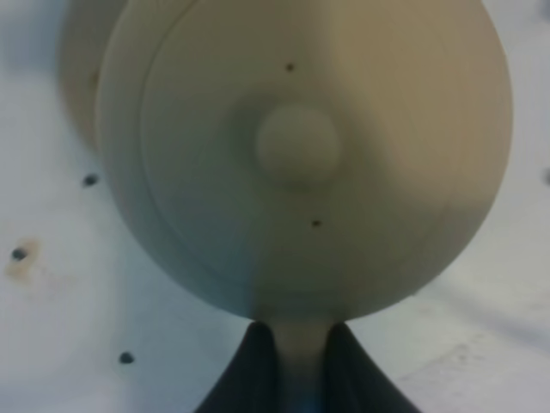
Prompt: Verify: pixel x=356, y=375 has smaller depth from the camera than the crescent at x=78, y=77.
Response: Yes.

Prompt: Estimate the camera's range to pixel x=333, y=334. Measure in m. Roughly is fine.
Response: I'd say 0.11 meters.

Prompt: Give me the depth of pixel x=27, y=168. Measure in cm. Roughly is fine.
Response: 26 centimeters.

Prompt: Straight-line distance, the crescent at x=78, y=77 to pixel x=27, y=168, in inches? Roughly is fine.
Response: The distance is about 2 inches.

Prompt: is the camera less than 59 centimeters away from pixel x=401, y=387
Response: Yes.

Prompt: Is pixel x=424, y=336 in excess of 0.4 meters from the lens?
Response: No.

